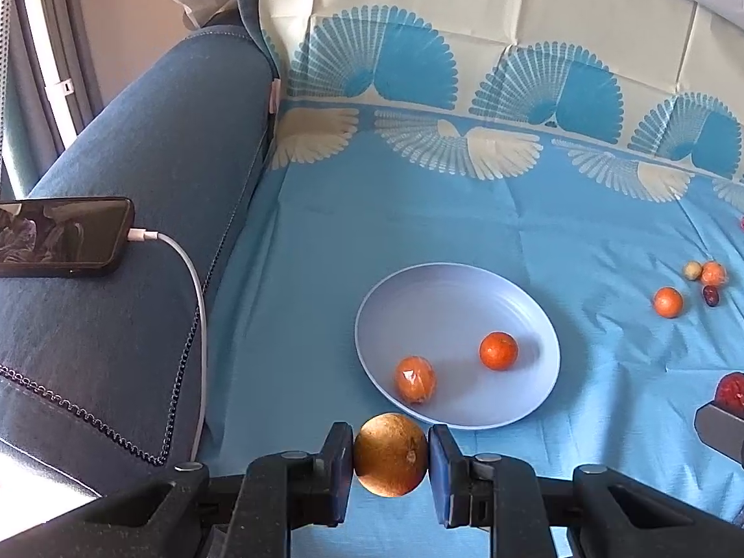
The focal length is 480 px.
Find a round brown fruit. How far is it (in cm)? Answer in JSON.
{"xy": [390, 451], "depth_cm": 13.1}
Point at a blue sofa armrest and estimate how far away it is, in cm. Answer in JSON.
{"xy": [80, 377], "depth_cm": 25.5}
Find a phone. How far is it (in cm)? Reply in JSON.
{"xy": [37, 237], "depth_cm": 28.2}
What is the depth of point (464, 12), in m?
0.614
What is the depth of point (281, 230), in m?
0.541
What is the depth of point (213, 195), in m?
0.456
